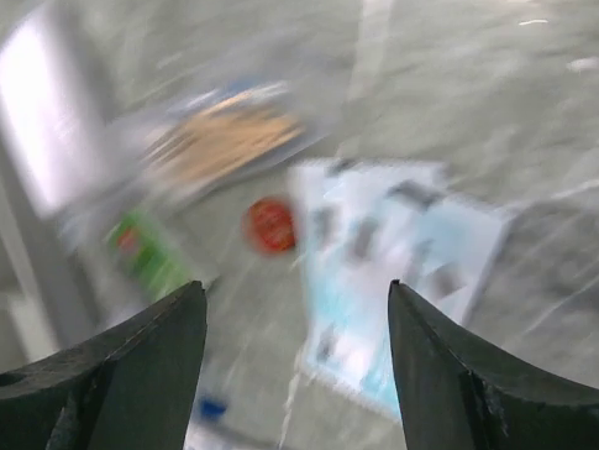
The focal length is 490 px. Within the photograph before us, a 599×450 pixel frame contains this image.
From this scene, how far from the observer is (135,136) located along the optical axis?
10.08 inches

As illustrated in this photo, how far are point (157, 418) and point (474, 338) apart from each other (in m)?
0.07

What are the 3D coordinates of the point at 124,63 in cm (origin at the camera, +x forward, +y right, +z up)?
(24.5, -8.7, 8.0)

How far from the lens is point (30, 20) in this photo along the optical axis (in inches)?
9.92

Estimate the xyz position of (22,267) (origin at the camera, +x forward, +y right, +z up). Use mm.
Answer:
(303, -171, -26)

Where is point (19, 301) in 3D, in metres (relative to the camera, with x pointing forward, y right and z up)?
(0.360, -0.206, -0.056)

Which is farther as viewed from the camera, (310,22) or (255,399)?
(255,399)

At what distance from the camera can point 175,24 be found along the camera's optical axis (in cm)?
21.9

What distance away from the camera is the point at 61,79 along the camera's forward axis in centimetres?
25.1

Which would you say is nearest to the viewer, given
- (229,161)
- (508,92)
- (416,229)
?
(508,92)

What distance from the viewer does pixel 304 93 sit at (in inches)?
7.56

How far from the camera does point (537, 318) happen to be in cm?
16.7

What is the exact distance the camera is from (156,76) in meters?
0.23

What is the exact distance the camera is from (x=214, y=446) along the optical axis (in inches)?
11.32

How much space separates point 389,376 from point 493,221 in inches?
3.14

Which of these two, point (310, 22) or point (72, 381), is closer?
point (72, 381)

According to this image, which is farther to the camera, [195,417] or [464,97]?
[195,417]

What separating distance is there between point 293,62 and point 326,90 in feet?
0.06

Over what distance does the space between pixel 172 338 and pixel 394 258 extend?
9.7cm

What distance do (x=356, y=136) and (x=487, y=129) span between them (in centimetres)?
4.8

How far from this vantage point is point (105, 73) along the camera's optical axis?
254 mm

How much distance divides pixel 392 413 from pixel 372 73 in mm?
146

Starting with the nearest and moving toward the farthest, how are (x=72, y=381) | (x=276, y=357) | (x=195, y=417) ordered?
(x=72, y=381), (x=276, y=357), (x=195, y=417)
